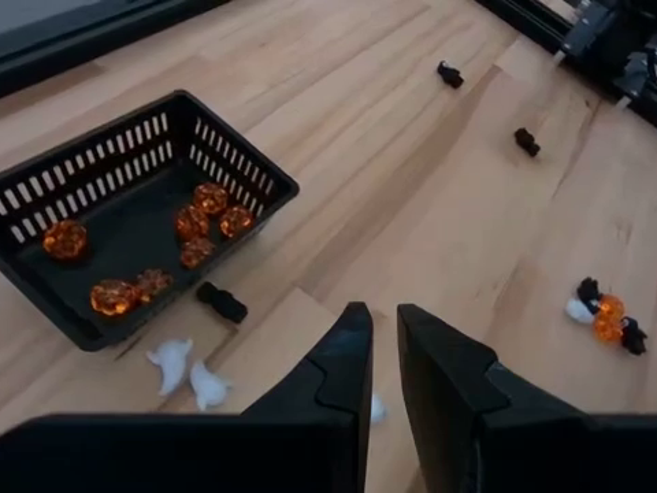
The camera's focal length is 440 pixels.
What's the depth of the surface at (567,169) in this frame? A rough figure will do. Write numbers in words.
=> Four hundred eighty-four millimetres.
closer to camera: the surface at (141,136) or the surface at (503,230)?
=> The surface at (141,136).
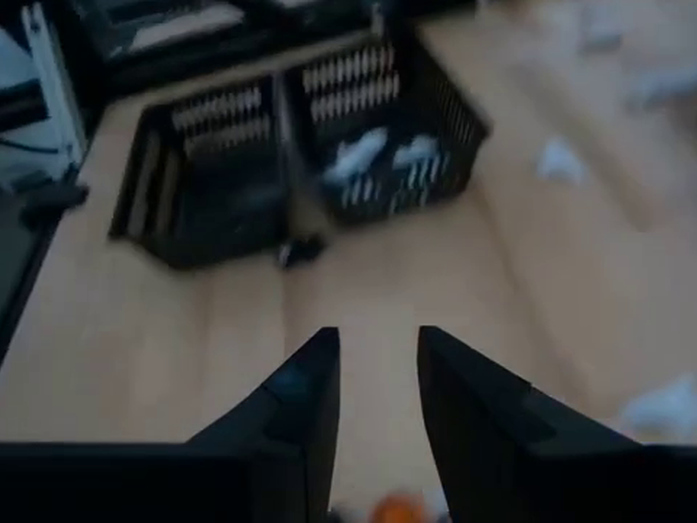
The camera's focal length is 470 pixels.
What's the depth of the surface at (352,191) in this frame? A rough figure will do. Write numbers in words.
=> Two hundred ninety-one millimetres.
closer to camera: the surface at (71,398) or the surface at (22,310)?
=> The surface at (71,398).
